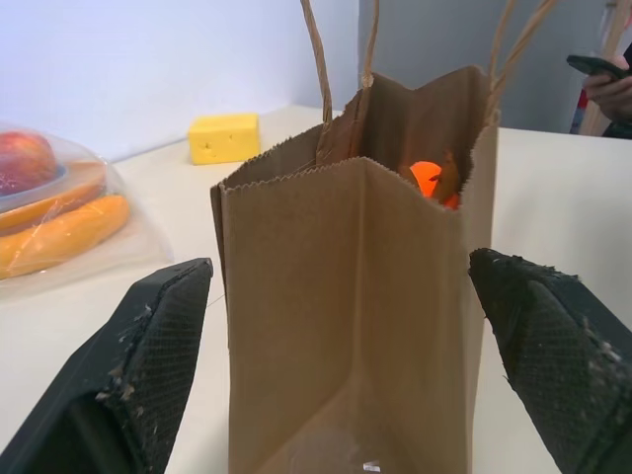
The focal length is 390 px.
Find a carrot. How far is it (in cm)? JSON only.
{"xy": [40, 247], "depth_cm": 33.7}
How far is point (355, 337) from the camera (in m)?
0.176
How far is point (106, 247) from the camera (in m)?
0.370
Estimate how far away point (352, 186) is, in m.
0.139
